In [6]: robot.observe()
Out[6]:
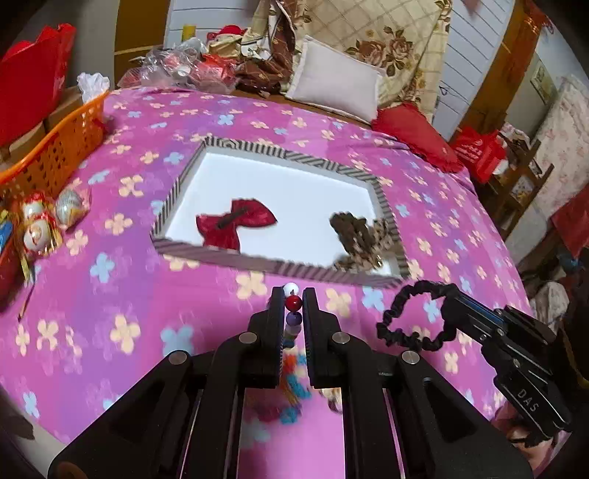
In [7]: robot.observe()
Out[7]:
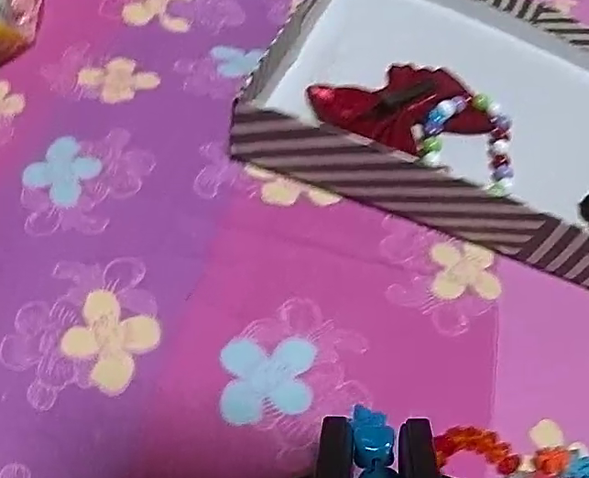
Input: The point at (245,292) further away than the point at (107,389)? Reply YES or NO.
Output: YES.
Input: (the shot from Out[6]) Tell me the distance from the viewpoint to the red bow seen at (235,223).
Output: ~28.2 centimetres.
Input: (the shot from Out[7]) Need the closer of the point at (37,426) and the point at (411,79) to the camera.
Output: The point at (37,426).
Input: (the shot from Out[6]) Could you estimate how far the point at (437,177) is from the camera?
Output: ~64.0 centimetres.
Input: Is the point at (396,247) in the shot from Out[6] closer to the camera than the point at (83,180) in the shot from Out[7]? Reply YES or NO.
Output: NO.
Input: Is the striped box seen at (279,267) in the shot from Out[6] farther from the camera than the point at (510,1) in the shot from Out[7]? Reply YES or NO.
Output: NO.
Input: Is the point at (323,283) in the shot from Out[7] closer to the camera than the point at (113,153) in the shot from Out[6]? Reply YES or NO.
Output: YES.
